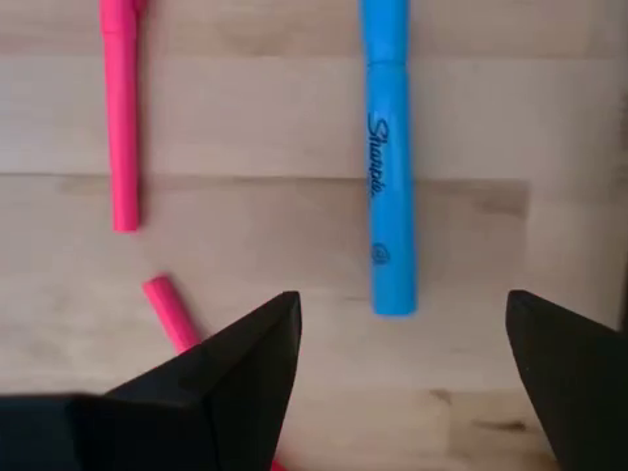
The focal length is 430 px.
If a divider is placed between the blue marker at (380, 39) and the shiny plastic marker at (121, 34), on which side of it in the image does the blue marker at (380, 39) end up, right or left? Right
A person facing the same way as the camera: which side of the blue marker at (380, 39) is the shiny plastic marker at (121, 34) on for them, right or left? Left
